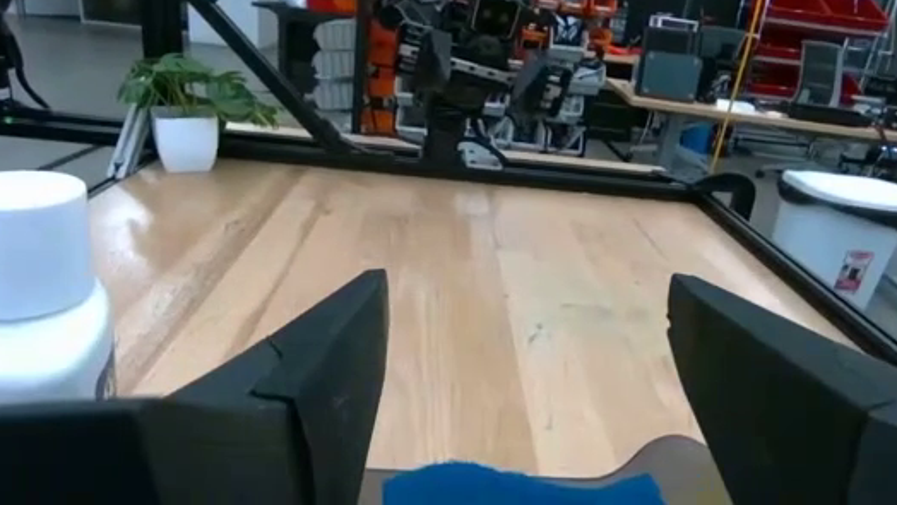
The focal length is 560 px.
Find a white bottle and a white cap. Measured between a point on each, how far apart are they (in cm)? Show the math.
White bottle: pixel (26, 326), depth: about 12.7 cm
White cap: pixel (16, 216), depth: about 11.8 cm
Gap in the image plane: about 2.6 cm
Depth gap = 12.7 - 11.8 = 0.9 cm
Straight-line distance = sqrt(gap in the image plane^2 + depth gap^2) = sqrt(2.6^2 + 0.9^2) = 2.8 cm
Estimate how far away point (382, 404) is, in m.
0.339
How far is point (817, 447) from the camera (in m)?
0.066
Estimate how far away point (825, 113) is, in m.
2.411
